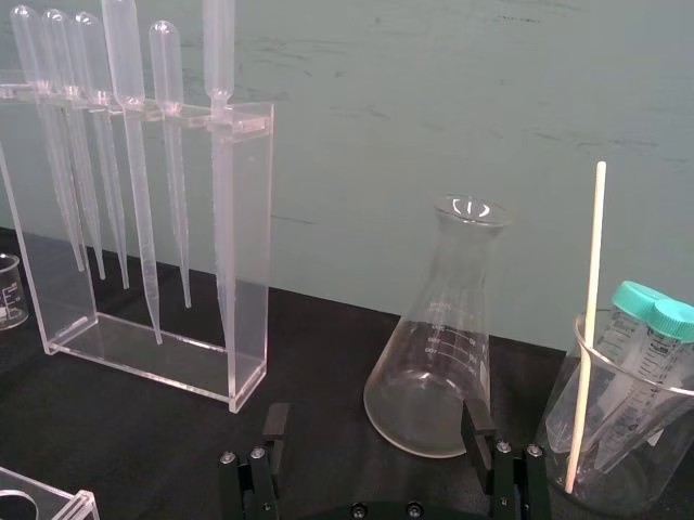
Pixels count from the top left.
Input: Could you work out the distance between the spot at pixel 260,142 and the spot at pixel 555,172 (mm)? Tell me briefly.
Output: Approximately 455 mm.
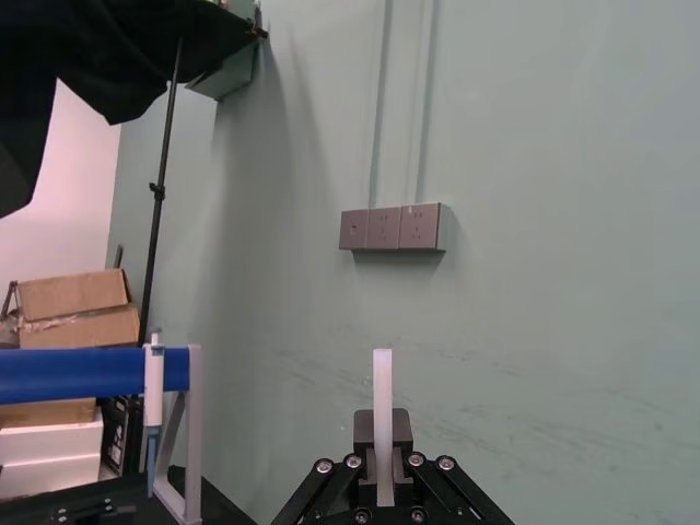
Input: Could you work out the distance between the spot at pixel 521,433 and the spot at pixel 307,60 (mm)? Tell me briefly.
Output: Approximately 1054 mm.
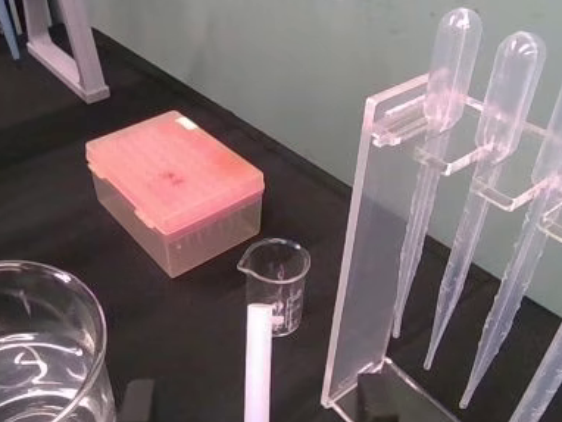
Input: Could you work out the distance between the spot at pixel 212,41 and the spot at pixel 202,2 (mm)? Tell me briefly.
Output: Approximately 71 mm.
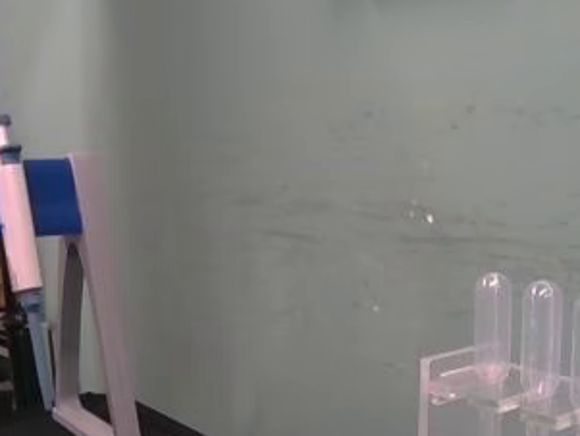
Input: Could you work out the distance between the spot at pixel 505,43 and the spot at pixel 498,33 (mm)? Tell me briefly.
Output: Approximately 13 mm.
